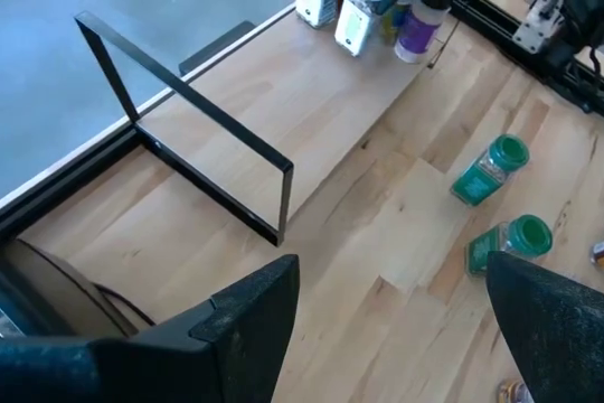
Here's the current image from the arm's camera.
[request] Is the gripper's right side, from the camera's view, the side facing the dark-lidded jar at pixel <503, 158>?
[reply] yes
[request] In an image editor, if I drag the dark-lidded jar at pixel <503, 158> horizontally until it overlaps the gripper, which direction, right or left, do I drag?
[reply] left
